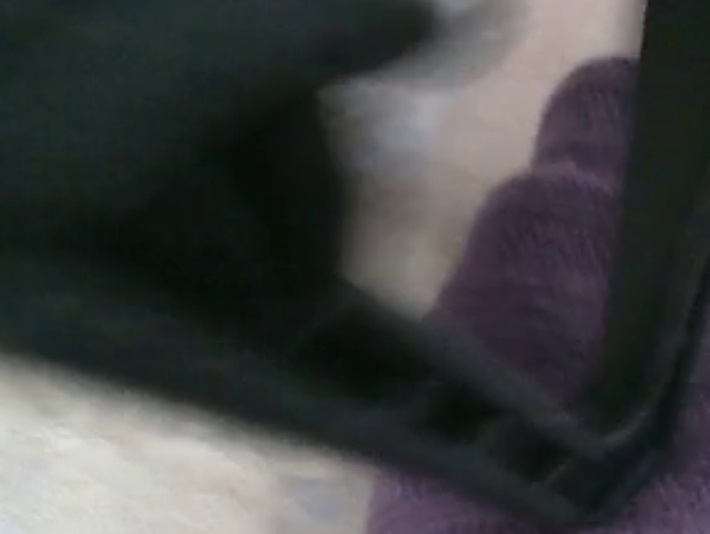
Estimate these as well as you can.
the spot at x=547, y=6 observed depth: 16.1 centimetres.
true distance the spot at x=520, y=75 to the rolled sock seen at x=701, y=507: 8.3 centimetres.
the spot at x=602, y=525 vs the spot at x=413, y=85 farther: The spot at x=413, y=85.
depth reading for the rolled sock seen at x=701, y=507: 8.9 centimetres.
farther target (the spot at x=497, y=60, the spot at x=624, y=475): The spot at x=497, y=60.
